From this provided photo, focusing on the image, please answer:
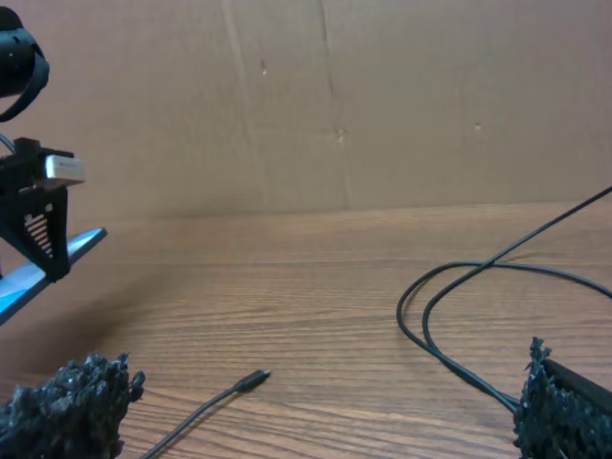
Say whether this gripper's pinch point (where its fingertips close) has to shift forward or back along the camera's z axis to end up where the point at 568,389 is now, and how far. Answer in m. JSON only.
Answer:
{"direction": "back", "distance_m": 0.018}

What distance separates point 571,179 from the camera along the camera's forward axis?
0.54 m

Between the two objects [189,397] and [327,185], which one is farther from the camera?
[327,185]

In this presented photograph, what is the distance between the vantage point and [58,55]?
2.311 feet

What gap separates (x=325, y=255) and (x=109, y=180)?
48.1cm

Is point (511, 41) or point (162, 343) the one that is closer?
point (162, 343)

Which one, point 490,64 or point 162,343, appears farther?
point 490,64

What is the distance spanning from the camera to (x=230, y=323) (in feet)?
1.45

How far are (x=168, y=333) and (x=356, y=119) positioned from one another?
378 mm

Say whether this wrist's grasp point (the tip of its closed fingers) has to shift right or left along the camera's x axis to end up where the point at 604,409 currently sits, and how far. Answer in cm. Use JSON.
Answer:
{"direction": "right", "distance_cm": 4.5}

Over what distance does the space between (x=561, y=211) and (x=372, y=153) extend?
0.880 feet

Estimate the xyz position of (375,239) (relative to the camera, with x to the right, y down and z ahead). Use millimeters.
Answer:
(94, 13, 555)

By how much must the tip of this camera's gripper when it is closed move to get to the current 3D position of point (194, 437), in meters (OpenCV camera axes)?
(-0.089, 0.124, 0.223)

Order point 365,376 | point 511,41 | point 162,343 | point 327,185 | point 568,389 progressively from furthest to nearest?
1. point 327,185
2. point 511,41
3. point 162,343
4. point 365,376
5. point 568,389

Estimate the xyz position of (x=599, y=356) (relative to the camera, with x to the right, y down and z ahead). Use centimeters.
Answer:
(23.0, 9.9, 30.9)

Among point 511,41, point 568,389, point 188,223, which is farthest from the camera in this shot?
point 188,223

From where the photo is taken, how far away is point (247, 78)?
0.62 metres

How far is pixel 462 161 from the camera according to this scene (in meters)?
0.57

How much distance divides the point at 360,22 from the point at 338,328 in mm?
395

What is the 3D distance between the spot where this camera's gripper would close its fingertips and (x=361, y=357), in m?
0.28

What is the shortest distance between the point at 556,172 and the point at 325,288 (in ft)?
1.17

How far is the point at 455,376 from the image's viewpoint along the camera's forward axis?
320 millimetres

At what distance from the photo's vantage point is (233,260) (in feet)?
1.88

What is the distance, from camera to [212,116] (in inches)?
26.24

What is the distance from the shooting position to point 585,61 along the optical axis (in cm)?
47.6

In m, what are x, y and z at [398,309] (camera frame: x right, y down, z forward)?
(0.092, 0.079, 0.405)

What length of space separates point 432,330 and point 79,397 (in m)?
0.34
